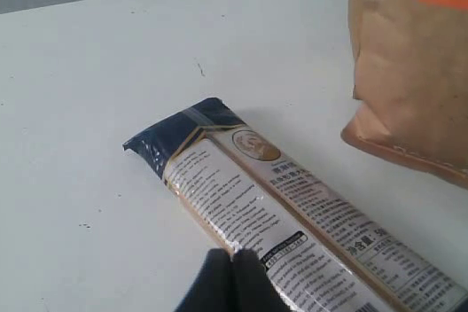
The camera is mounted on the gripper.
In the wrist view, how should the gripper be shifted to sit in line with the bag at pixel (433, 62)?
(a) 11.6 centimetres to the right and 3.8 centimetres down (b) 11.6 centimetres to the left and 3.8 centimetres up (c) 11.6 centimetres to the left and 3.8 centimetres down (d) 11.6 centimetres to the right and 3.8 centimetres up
(d)
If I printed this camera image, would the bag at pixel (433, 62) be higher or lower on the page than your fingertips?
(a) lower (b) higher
(b)
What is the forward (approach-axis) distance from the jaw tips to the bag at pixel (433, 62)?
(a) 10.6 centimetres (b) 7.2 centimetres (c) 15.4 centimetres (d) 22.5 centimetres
(c)
